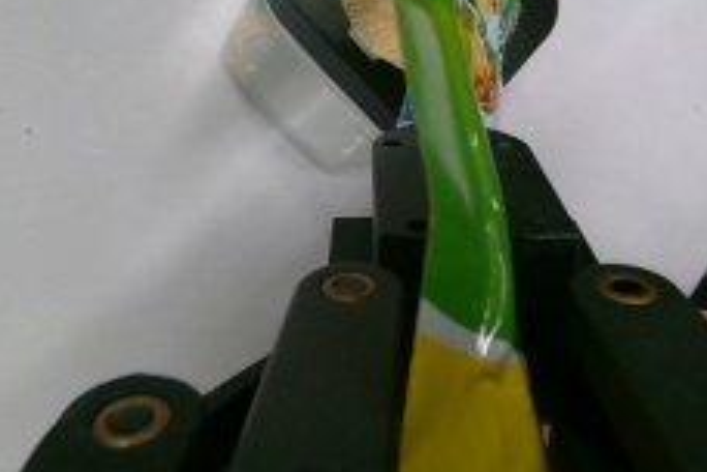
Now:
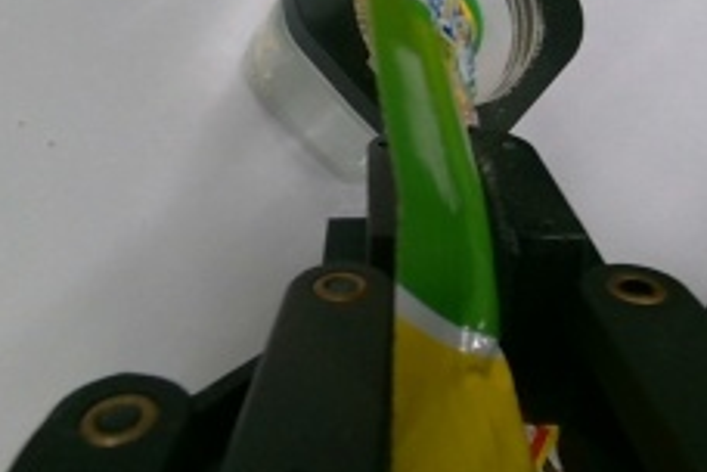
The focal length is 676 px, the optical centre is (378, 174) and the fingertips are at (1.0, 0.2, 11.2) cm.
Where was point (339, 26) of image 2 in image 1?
[325, 10]
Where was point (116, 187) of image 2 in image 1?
[96, 177]
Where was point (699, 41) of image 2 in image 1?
[668, 38]
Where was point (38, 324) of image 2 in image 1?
[22, 322]
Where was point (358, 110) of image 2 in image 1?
[351, 96]
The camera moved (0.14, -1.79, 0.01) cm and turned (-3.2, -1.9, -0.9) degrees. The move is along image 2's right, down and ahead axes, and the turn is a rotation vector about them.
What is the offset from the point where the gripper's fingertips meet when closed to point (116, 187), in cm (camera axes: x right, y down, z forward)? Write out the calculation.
Match in image 1: (96, 177)
Lens distortion: small
With the camera's turn undone = (96, 177) rotated by (3.2, 1.9, 0.9) degrees = (122, 135)
Disparity in y = 135 - 187 = -52 px
Pixels from centre = 135 - 174 = -39 px
Depth = (focal length * move down - pixels from centre * move ahead) / disparity = (676 * (-1.79) - (-39) * 0.01) / (-52) = (-1210.04 - (-0.39)) / (-52) = -1209.65 / (-52) = 23.3 cm
Right of the camera = (x - centre x) * depth / focal length = (116 - 378) * 23.3 / 676 = -9.0 cm
Down from the camera = (y - centre y) * depth / focal length = (187 - 174) * 23.3 / 676 = 0.4 cm
From the fingertips = (right, down, depth) - fingertips = (-9.0, 0.4, 23.3) - (1.0, 0.2, 11.2) = (-10.0, 0.2, 12.1) cm
Between the fingers? no
